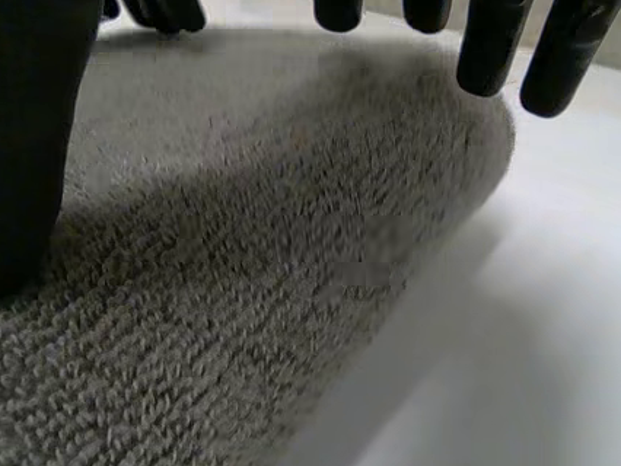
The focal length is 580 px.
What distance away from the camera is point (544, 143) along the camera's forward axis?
0.38 meters

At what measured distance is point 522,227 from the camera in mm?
281

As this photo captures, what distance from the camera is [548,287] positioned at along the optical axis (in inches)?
9.51

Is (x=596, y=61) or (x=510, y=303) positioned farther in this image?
(x=596, y=61)

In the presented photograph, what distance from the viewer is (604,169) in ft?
1.14

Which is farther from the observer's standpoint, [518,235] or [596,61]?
[596,61]

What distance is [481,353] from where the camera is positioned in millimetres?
207

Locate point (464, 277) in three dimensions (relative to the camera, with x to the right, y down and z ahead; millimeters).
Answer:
(66, 19, 245)

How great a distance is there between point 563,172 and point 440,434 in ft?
0.71

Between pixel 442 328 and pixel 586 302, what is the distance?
6.6 cm

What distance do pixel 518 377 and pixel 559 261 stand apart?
0.08m

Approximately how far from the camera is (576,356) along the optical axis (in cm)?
20.8

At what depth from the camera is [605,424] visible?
0.18m

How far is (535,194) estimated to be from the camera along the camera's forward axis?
0.31 m

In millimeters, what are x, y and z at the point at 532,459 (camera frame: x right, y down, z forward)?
(67, 68, 171)

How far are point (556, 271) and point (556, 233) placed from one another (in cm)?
3.4

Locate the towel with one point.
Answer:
[232, 254]
